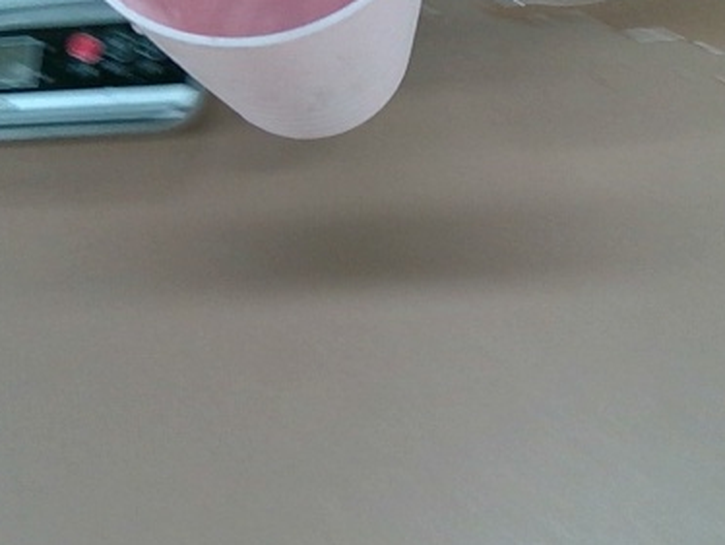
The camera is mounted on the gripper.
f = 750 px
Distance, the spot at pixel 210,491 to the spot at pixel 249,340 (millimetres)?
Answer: approx. 57 mm
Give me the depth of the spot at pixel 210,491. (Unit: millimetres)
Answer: approx. 291 mm
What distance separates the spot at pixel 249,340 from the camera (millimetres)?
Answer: approx. 300 mm
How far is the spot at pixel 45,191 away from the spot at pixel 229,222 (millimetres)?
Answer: approx. 86 mm
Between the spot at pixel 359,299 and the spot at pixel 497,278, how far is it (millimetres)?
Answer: approx. 54 mm
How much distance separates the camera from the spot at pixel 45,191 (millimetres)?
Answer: approx. 328 mm
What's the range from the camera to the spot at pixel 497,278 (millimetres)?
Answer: approx. 290 mm
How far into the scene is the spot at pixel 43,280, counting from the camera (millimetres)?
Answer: approx. 319 mm
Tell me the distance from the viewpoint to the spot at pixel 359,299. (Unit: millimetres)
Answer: approx. 297 mm
